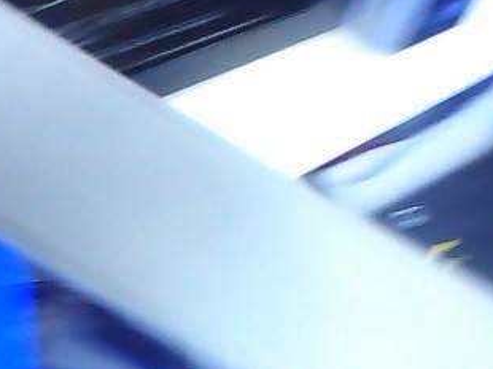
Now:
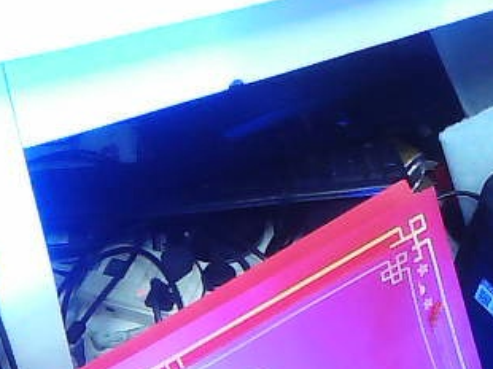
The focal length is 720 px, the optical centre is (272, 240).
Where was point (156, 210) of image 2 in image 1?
hidden
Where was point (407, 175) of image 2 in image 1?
hidden
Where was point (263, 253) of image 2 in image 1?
hidden
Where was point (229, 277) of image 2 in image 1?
hidden
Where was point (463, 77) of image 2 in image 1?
hidden
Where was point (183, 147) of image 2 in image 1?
hidden
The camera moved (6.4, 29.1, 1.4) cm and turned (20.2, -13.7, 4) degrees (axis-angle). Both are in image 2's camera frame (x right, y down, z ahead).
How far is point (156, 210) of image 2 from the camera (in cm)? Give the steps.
Same point in image 1: hidden, so can't triangulate
Estimated depth ≈ 73.2 cm
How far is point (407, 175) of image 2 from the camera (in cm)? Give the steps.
Same point in image 1: hidden, so can't triangulate
Estimated depth ≈ 73.7 cm
